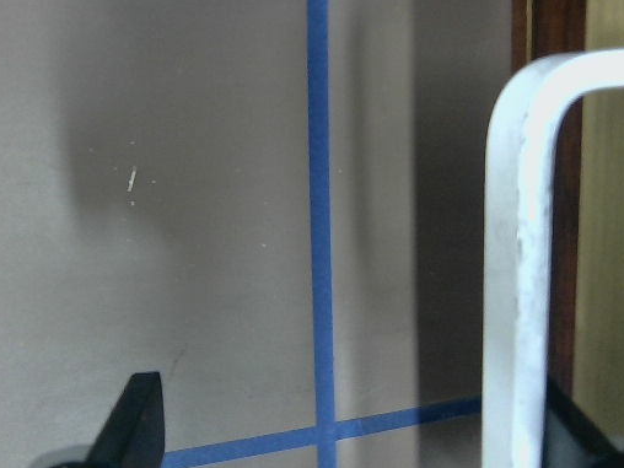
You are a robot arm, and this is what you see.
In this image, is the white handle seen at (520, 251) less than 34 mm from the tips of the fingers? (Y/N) N
